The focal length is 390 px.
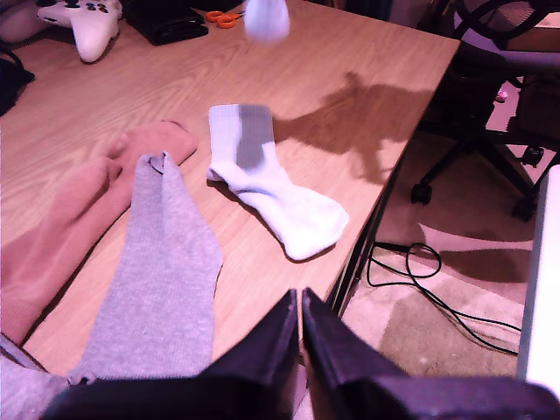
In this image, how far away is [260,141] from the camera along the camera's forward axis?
1.396ft

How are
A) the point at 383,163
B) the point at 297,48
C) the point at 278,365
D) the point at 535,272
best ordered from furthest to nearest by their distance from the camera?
the point at 297,48, the point at 383,163, the point at 535,272, the point at 278,365

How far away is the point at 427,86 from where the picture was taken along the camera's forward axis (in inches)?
21.16

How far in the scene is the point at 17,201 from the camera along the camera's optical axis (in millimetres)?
352

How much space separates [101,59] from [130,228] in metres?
0.32

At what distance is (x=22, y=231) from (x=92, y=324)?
11.5 cm

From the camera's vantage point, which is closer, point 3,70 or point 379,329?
point 3,70

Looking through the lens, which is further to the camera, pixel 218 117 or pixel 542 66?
pixel 542 66

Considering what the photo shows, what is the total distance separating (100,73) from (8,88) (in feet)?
0.34

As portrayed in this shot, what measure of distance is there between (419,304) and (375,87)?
2.746ft

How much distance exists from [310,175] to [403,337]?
0.86m

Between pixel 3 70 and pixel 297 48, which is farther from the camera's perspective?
pixel 297 48

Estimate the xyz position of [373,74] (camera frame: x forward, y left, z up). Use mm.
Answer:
(551, -121, 194)

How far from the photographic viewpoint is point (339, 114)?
0.48m

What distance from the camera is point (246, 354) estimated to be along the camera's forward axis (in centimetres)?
8.9

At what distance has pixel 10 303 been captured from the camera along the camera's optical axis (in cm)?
27.0

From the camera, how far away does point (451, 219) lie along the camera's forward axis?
144.0 cm

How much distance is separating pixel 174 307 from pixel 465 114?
5.411 feet

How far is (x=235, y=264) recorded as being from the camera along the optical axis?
32.1 centimetres

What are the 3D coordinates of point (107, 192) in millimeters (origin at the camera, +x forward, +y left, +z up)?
(354, 160, 20)

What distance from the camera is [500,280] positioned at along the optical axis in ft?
4.17

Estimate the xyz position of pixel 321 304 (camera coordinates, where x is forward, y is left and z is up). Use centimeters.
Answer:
(11.7, -1.1, -2.6)

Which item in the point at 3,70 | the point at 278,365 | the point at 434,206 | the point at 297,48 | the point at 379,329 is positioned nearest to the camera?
the point at 278,365
